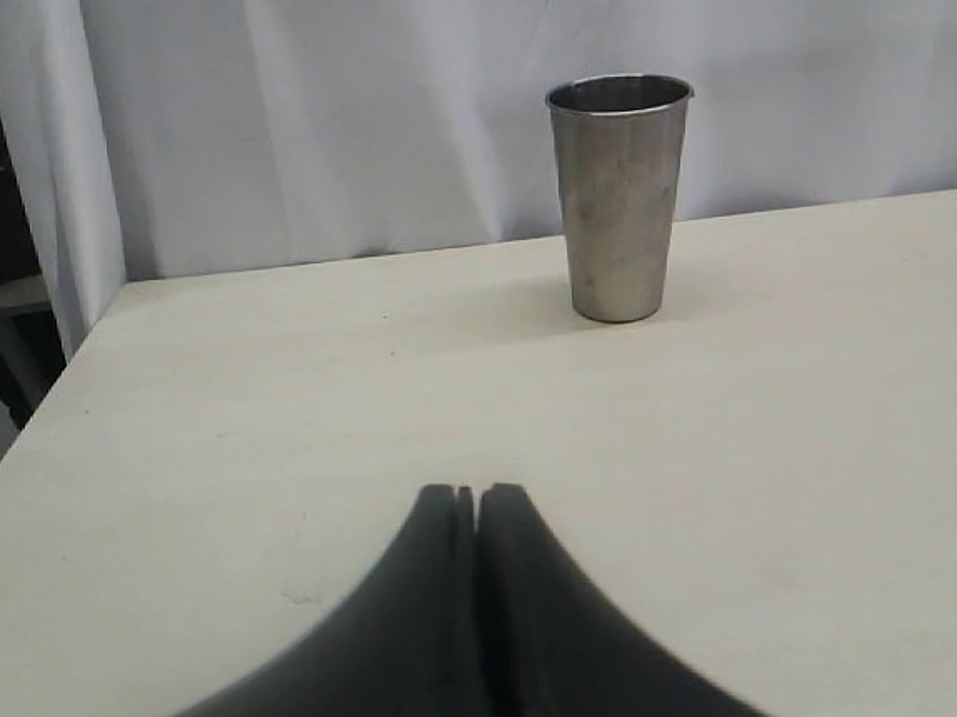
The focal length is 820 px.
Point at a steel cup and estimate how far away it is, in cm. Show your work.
Location: (621, 195)
Edge pixels: (620, 75), (620, 322)
Span in the image = 322 − 75 = 247 px
Actual span ≈ 16.0 cm
Distance = focal length × actual span ÷ span in the image = 820 × 16.0 ÷ 247 = 53.1 cm
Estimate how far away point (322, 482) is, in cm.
43.6
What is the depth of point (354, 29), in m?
0.60
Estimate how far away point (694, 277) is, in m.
0.60
